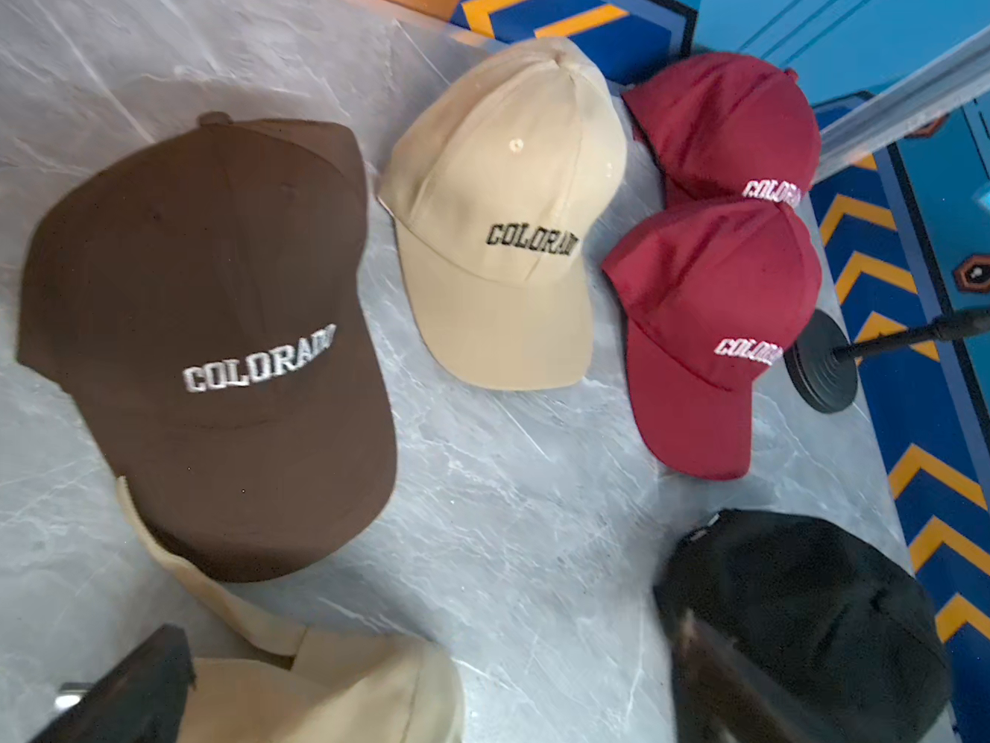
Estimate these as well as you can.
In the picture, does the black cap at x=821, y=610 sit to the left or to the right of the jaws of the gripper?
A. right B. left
A
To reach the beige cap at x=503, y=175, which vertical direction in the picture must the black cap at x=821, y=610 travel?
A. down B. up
B
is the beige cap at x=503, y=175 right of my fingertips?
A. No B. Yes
B
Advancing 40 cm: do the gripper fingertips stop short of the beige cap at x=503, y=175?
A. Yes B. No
B
